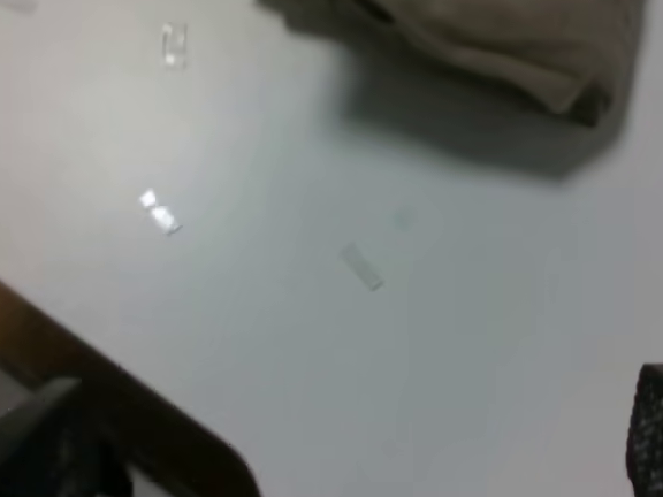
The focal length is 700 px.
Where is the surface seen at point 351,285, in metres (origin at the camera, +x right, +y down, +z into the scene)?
(0.011, 0.021, 0.397)

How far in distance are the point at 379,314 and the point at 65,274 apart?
18.1cm

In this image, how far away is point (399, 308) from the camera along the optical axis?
392mm

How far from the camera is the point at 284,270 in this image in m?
0.401

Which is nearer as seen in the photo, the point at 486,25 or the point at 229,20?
the point at 486,25

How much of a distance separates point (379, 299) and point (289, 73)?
150 mm

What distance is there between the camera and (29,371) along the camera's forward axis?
1.287 feet

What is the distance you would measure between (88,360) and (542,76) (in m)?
0.285

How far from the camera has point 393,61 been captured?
427mm

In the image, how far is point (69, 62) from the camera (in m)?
0.438

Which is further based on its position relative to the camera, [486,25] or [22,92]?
[22,92]

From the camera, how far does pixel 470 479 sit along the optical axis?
36.8 cm

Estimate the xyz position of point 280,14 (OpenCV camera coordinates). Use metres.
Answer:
(-0.032, -0.145, 0.437)

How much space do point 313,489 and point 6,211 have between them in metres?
0.238

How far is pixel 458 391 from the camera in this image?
380 mm

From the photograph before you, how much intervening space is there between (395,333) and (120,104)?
0.708ft

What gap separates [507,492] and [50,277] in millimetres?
277

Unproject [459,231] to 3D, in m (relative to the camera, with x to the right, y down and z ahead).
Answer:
(0.074, -0.010, 0.401)

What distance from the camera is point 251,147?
42.0 cm

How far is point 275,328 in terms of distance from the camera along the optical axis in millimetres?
393
